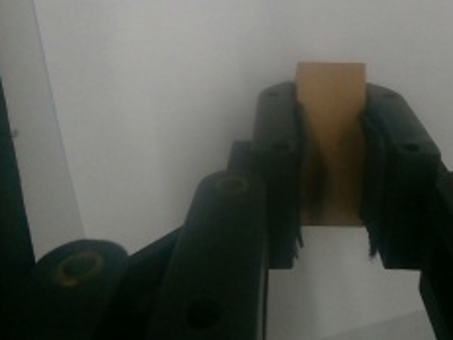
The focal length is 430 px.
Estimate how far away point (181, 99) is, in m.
0.112
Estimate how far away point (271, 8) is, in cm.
11.6
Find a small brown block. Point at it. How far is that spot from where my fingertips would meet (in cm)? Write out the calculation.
Where the fingertips would meet: pixel (325, 132), depth ≈ 11.2 cm
Small brown block: pixel (330, 83), depth ≈ 9.2 cm
Forward = object depth − fingertip depth = 9.2 − 11.2 = -2.0 cm
Right of the fingertips ≈ 0.0 cm
Down from the fingertips ≈ -1.2 cm
Total distance = √(forward² + right² + down²) = √((-2.0)² + 0.0² + (-1.2)²) = 2.3 cm
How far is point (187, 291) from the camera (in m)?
0.052
